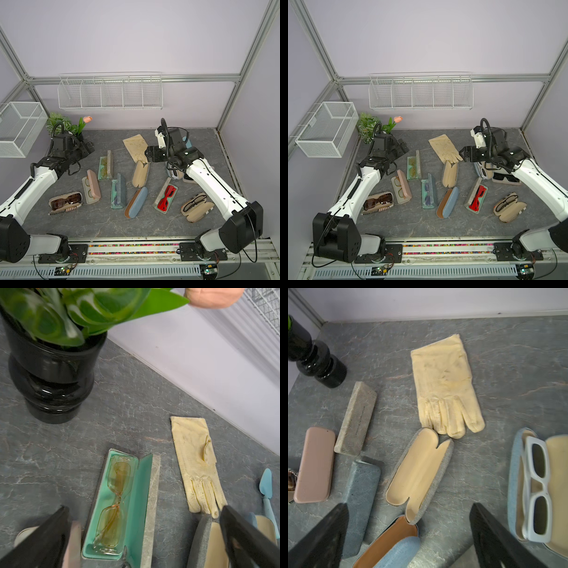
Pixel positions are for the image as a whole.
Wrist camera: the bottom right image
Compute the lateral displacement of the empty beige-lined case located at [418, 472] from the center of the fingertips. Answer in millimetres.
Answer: That's 22 millimetres to the right.
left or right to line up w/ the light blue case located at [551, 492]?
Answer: The answer is right.
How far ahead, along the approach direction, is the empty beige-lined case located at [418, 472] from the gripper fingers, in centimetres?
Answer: 18.8 centimetres from the fingertips.
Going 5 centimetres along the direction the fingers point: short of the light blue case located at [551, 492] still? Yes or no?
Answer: yes
